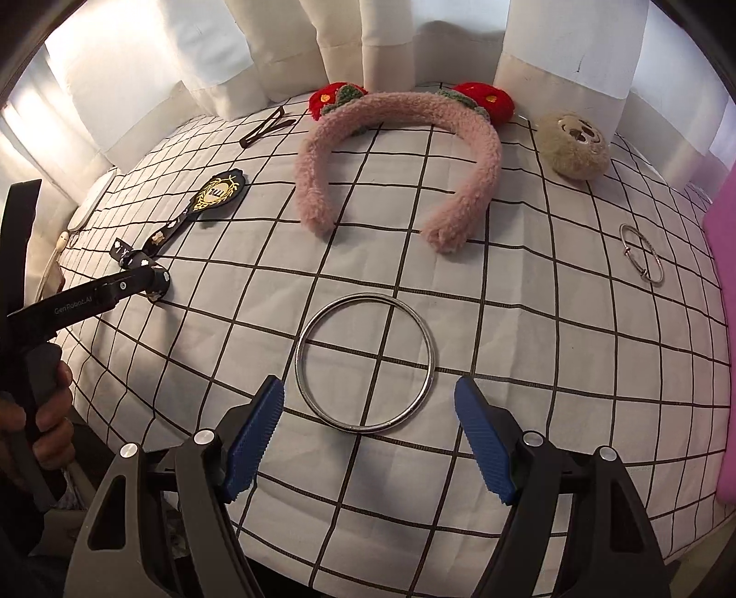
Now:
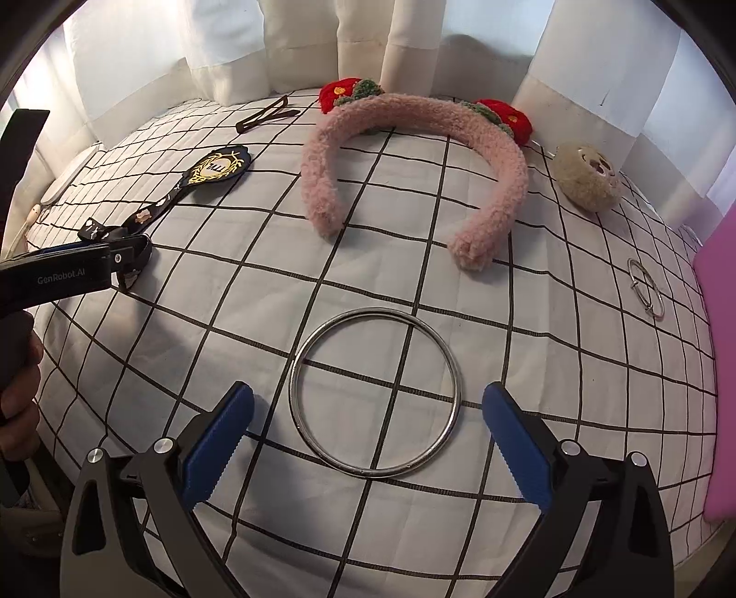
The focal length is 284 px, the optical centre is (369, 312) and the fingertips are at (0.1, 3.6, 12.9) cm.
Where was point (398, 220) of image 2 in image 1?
[382, 213]
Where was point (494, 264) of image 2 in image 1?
[468, 244]
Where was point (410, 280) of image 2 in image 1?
[391, 267]
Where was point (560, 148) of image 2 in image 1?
[541, 121]
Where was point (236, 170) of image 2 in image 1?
[233, 193]
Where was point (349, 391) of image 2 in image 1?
[342, 362]
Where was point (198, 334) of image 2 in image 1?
[225, 327]
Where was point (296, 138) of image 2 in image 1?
[293, 147]
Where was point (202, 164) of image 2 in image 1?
[205, 190]
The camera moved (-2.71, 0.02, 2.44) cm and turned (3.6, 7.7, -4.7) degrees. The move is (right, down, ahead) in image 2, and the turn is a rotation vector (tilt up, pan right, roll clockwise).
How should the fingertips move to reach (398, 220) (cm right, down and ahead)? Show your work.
Same point in image 1: (382, 213)
Lens distortion: small
Corrected for the turn = (382, 213) rotated by (-3.6, -7.7, 4.7) degrees = (351, 232)
Shift in x = 351 - 398 = -47 px
Pixels from centre = 351 - 369 = -18 px
Depth = (focal length * move right - pixels from centre * move ahead) / shift = (284 * (-2.71) - (-18) * 2.44) / (-47) = (-769.64 - (-43.92)) / (-47) = -725.72 / (-47) = 15.4 cm
Right of the camera ≈ 1.6 cm
Down from the camera ≈ -5.2 cm
From the fingertips = (right, down, depth) - fingertips = (1.6, -5.2, 15.4) - (0.1, 3.6, 12.9) = (1.5, -8.8, 2.5) cm
Is that point where the fingertips would close? no
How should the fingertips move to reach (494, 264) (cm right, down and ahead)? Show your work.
Same point in image 1: (468, 244)
Lens distortion: small
Corrected for the turn = (468, 244) rotated by (-3.6, -7.7, 4.7) degrees = (430, 271)
Shift in x = 430 - 494 = -64 px
Pixels from centre = 430 - 369 = 61 px
Depth = (focal length * move right - pixels from centre * move ahead) / shift = (284 * (-2.71) - 61 * 2.44) / (-64) = (-769.64 - 148.84) / (-64) = -918.48 / (-64) = 14.4 cm
Right of the camera ≈ 6.9 cm
Down from the camera ≈ -2.7 cm
From the fingertips = (right, down, depth) - fingertips = (6.9, -2.7, 14.4) - (0.1, 3.6, 12.9) = (6.8, -6.3, 1.5) cm
Is that point where the fingertips would close? no
